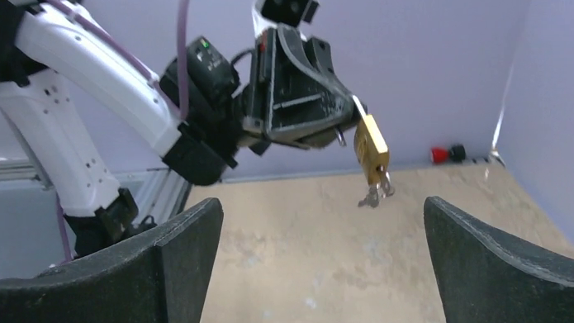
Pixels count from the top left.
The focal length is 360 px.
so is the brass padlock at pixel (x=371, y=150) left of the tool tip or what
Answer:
no
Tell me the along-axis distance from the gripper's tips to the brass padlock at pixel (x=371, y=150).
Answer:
6.6 cm or so.
